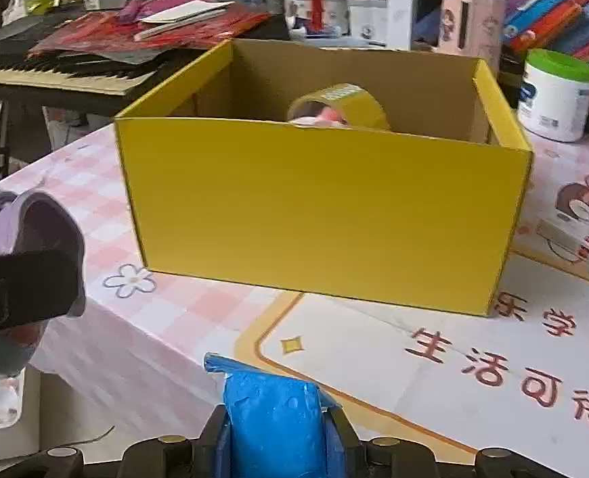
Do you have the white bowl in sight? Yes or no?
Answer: No.
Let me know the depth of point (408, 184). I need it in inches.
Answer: 10.7 in.
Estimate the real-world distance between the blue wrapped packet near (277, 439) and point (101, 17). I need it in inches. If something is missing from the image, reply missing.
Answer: 39.8 in.
